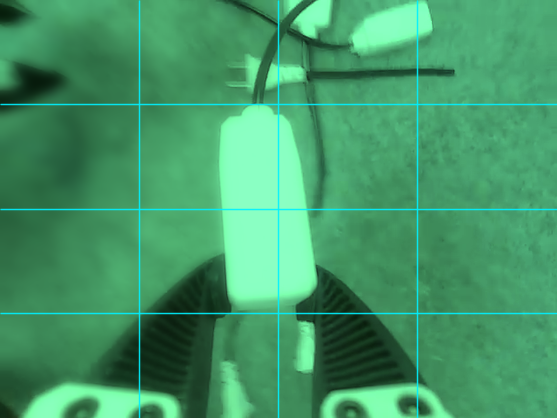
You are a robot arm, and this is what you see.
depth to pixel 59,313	27cm
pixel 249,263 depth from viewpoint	12cm
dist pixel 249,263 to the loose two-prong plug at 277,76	22cm
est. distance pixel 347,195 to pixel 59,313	22cm
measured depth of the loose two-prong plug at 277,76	30cm
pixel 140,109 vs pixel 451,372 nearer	Pixel 140,109
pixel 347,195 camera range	31cm
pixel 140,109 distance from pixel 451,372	33cm
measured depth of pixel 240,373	30cm
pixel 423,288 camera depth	33cm
